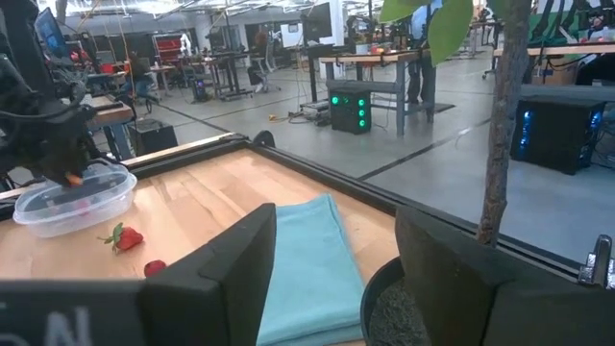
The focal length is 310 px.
Input: Is the claw hovering to the right of the strawberry at (126, 236)? (yes/no)
Output: Yes
Input: Relative to the teal cloth at (311, 259), tell me if the strawberry at (126, 236) is right or left in the image.
Output: Left
